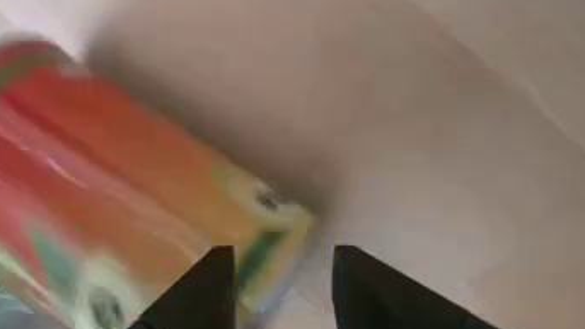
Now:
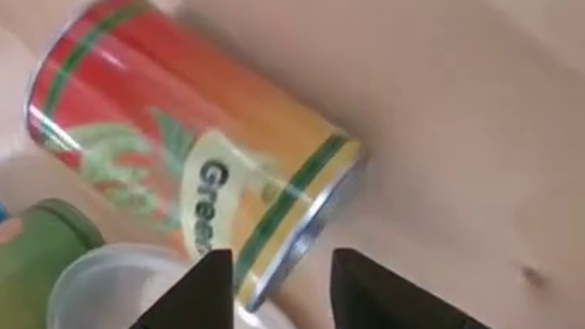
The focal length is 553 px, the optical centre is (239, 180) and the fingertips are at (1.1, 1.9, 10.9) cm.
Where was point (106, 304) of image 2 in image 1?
out of view
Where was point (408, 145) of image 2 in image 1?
[359, 208]
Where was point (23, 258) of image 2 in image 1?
out of view
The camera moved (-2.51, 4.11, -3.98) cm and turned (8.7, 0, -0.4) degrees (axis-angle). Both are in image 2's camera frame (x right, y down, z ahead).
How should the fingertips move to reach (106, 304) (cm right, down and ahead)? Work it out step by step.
Same point in image 1: out of view, so can't triangulate
Depth by eye ≈ 27.0 cm
Right of the camera = (x − centre x) × depth ÷ focal length = (106 − 239) × 27.0 ÷ 553 = -6.5 cm
Down from the camera = (y − centre y) × depth ÷ focal length = (304 − 180) × 27.0 ÷ 553 = 6.1 cm
From the fingertips = (right, down, depth) − fingertips = (-6.5, 6.1, 27.0) − (1.1, 1.9, 10.9) = (-7.6, 4.2, 16.1) cm
Between the fingers? no
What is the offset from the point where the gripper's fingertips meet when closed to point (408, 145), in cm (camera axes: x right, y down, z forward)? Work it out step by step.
Same point in image 1: (359, 208)
Lens distortion: small
Without the rotation = (359, 208) rotated by (-8.7, 0, 0.4) degrees = (361, 294)
Parallax in y = 294 − 145 = 149 px
Pixels from centre = 294 − 180 = 114 px
Depth = (focal length × move down − pixels from centre × move ahead) ÷ parallax = (553 × 4.11 − 114 × (-3.98)) ÷ 149 = (2272.83 − (-453.72)) ÷ 149 = 2726.55 ÷ 149 = 18.3 cm
Right of the camera = (x − centre x) × depth ÷ focal length = (408 − 239) × 18.3 ÷ 553 = 5.6 cm
Down from the camera = (y − centre y) × depth ÷ focal length = (145 − 180) × 18.3 ÷ 553 = -1.2 cm
From the fingertips = (right, down, depth) − fingertips = (5.6, -1.2, 18.3) − (1.1, 1.9, 10.9) = (4.5, -3.1, 7.4) cm
Between the fingers? no
